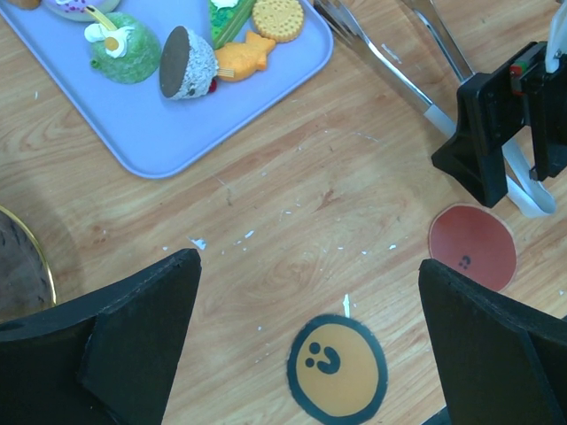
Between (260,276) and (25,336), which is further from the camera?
(260,276)

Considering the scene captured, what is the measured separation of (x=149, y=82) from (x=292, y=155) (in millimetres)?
142

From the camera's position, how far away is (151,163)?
0.334m

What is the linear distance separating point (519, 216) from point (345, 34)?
0.783 ft

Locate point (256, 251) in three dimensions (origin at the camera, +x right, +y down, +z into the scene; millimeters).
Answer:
(-22, 33, 327)

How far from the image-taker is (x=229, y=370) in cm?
31.0

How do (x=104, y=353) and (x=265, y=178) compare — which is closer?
(x=104, y=353)

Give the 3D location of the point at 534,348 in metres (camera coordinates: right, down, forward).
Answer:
(0.048, 0.026, 0.069)

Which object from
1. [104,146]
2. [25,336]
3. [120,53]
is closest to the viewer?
[25,336]

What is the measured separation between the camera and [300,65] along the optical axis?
0.354 m

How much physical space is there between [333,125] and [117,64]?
18.9cm

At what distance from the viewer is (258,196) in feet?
1.099

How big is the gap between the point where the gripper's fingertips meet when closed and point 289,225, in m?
0.183

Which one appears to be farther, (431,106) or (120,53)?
(431,106)

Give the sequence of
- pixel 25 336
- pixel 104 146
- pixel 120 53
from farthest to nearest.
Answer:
pixel 104 146 > pixel 120 53 > pixel 25 336

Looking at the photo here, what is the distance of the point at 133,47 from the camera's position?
32.1 cm

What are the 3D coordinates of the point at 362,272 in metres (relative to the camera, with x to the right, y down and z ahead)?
(0.069, 0.052, 0.327)

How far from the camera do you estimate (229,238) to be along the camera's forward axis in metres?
0.328

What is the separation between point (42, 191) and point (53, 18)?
156mm

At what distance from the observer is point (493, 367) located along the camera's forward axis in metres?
0.084

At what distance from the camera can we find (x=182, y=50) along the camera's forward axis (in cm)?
30.5

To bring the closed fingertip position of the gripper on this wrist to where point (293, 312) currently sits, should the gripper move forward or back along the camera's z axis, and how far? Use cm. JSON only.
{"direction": "forward", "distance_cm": 17.1}

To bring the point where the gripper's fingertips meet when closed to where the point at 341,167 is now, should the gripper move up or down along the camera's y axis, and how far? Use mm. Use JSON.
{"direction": "up", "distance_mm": 60}

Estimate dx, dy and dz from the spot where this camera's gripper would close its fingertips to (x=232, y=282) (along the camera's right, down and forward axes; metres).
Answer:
(-0.052, 0.039, 0.173)

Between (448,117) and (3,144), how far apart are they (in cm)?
39.3

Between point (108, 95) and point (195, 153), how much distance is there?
92mm

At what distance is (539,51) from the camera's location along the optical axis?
0.715 feet
